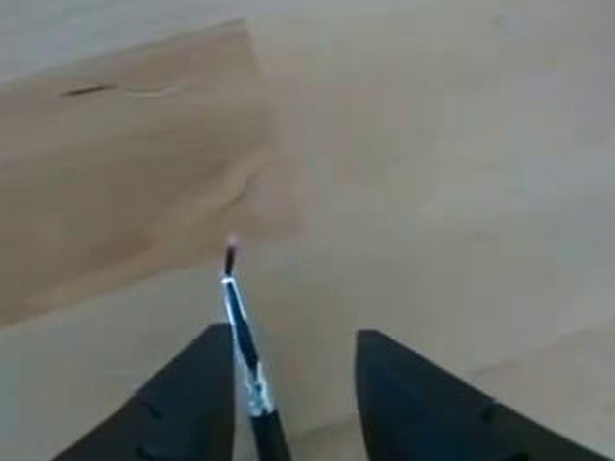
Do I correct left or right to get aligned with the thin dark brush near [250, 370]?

Left

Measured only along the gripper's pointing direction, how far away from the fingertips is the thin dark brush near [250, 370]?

0.8 cm

